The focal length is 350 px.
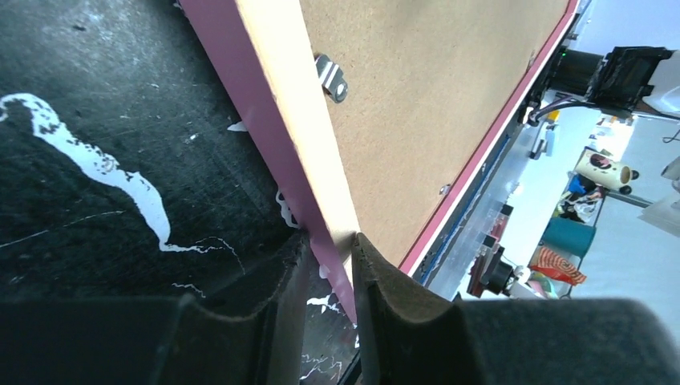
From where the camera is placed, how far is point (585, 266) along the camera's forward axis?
2.277 m

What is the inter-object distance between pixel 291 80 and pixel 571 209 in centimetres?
290.4

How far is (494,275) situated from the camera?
1.080m

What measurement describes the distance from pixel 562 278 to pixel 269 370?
2.736 m

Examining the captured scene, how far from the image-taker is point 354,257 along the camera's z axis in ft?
0.379

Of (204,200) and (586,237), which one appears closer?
(204,200)

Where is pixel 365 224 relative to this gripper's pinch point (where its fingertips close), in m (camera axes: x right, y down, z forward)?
(0.019, -0.002, 0.037)

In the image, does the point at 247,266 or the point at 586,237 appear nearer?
the point at 247,266

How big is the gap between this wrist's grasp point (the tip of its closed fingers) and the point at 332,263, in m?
0.017

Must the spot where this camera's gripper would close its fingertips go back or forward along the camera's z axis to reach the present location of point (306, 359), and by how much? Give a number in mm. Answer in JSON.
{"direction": "forward", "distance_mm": 72}

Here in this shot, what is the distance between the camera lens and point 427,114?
0.625 ft

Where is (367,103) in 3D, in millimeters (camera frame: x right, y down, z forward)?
(13, -37, 137)

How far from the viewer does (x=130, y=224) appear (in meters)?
0.084

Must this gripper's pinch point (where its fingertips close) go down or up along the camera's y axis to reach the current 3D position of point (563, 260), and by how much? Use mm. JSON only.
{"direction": "down", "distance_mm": 410}

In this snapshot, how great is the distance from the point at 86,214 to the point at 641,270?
2951 millimetres

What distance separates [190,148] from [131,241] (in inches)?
1.08

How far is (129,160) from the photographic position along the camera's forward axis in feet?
0.254

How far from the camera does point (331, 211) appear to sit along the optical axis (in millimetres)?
124

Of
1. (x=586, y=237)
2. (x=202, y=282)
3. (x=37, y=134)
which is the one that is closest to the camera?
(x=37, y=134)

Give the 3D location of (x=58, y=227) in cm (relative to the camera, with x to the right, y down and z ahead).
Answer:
(-5.7, 0.7, 7.1)

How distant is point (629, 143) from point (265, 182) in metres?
3.202

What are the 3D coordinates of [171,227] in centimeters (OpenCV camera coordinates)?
(-4.4, 0.9, 9.4)

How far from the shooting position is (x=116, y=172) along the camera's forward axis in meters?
0.076

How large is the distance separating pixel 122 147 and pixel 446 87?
6.75 inches

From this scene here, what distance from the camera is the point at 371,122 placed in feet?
0.479

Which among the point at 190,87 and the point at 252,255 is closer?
the point at 190,87

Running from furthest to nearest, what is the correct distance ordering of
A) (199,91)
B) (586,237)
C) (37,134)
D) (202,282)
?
1. (586,237)
2. (202,282)
3. (199,91)
4. (37,134)
